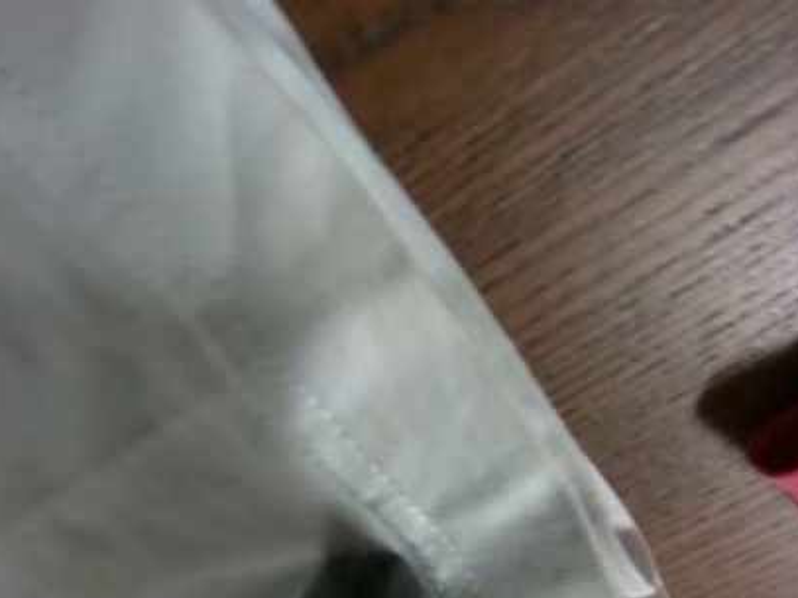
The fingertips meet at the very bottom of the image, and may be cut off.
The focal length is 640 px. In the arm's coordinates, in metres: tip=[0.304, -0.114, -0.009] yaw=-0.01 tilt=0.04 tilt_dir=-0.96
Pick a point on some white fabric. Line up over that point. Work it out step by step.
White fabric: pixel (134, 372)
Spot straight below the gripper: (360, 582)
Gap right in the image ≈ -0.027 m
Gap up in the image ≈ 0.036 m
Image right, in the arm's axes = (cos(yaw), sin(yaw)) = (cos(-0.01), sin(-0.01)) = (1.000, -0.010)
Image up, in the arm's axes = (-sin(yaw), cos(yaw)) = (0.010, 1.000)
Move = gap right × image right + gap up × image up = -0.027 × (1.000, -0.010) + 0.036 × (0.010, 1.000) = (-0.027, 0.036) m
Target = tip + move = (0.304, -0.114) + (-0.027, 0.036) = (0.277, -0.078) m
Distance to move = √((-0.027)² + 0.036²) = 0.045 m
Lined up to begin with (within 0.02 m)? 0.045 ≥ 0.02, so no
